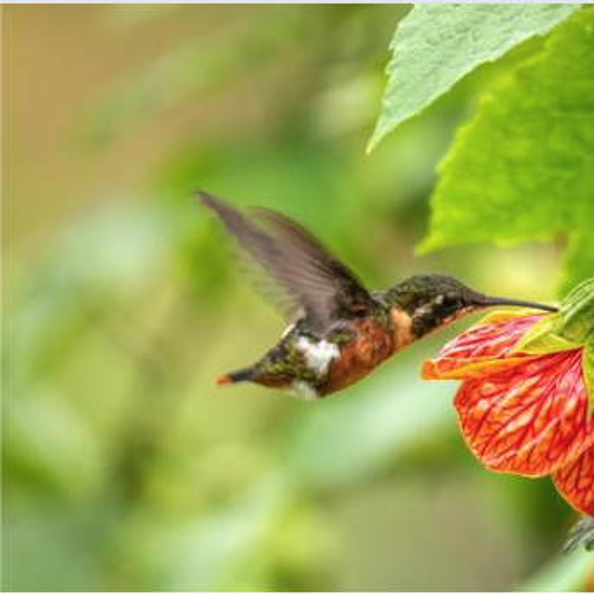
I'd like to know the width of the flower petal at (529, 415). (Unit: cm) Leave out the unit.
2.4
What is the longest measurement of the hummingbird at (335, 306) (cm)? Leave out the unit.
8.0
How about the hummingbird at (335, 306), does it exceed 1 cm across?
Yes
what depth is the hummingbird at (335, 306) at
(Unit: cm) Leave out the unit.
56.5
